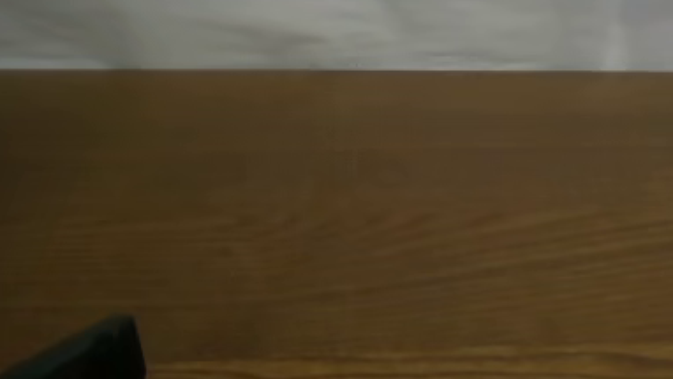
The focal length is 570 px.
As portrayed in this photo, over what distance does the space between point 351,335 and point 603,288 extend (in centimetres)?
15.8

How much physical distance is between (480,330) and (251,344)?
12.7 cm

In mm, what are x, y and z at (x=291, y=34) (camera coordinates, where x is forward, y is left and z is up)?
(616, 47, 167)

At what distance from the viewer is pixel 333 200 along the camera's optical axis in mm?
433

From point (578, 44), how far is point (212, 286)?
47.0cm

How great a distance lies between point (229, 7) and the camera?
1.980 ft

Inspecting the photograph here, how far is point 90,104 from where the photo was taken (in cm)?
58.3

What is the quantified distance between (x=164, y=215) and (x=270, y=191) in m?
0.076

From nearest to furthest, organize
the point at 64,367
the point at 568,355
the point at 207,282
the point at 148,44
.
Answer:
the point at 64,367
the point at 568,355
the point at 207,282
the point at 148,44

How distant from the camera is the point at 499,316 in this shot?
32.9 cm

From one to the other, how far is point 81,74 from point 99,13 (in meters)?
0.071

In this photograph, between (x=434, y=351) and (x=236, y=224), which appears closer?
(x=434, y=351)

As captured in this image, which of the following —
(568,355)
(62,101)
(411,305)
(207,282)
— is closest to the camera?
(568,355)

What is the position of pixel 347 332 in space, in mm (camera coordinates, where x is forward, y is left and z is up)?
(329, -8, -79)

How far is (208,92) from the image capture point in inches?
23.57

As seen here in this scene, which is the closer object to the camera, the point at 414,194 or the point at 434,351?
the point at 434,351

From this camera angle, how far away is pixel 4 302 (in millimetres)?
367

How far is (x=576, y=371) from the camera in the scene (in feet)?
0.968

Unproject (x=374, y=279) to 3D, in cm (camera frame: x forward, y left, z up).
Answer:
(36.1, -2.5, -5.5)

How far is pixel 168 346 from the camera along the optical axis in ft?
1.084

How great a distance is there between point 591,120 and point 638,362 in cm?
28.6

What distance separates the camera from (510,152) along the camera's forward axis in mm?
478

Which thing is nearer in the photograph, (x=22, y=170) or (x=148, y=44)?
(x=22, y=170)
